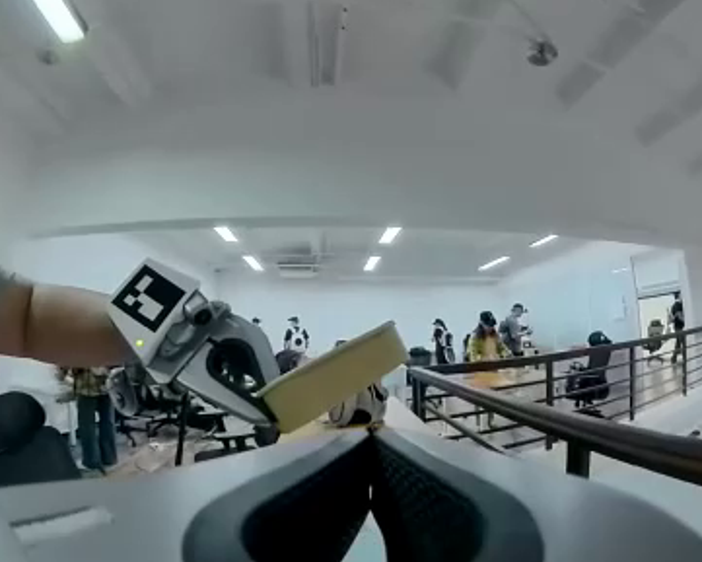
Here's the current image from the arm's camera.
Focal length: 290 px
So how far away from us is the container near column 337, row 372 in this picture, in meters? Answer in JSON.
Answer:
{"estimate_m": 0.27}
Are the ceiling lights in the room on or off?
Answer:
The ceiling lights are on.
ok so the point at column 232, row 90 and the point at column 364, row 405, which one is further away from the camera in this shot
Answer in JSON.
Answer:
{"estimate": "point at column 232, row 90"}
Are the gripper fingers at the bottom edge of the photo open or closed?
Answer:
The fingers look closed, with their tips meeting.
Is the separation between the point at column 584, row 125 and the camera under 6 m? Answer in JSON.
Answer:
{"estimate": true}
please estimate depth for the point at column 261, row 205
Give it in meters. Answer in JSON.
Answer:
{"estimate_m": 2.32}
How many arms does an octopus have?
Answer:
An octopus has eight arms.
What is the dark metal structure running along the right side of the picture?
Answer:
A railing
